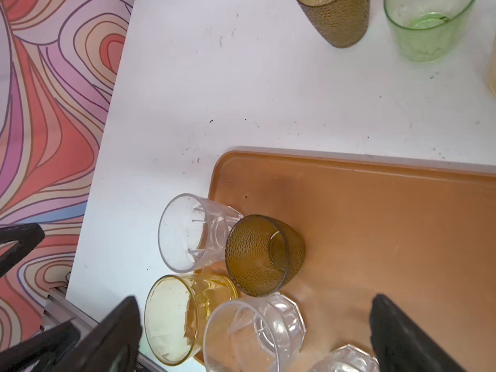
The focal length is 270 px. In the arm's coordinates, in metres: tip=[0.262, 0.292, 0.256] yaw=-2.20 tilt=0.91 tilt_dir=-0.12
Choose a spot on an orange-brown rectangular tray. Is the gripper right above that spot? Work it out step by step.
Orange-brown rectangular tray: at (474, 248)
Going straight down, the gripper lands at: (366, 265)
Offset right in the image ≈ 0.094 m
Offset up in the image ≈ 0.017 m
Image right, in the arm's axes = (cos(yaw), sin(yaw)) = (cos(-2.20), sin(-2.20)) = (-0.589, -0.808)
Image up, in the arm's axes = (-sin(yaw), cos(yaw)) = (0.808, -0.589)
Move = offset right × image right + offset up × image up = 0.094 × (-0.589, -0.808) + 0.017 × (0.808, -0.589) = (-0.042, -0.086) m
New position = tip + move = (0.262, 0.292) + (-0.042, -0.086) = (0.220, 0.206) m
Distance to move = √((-0.042)² + (-0.086)²) = 0.096 m
Lined up (within 0.02 m)? 0.096 ≥ 0.02, so no
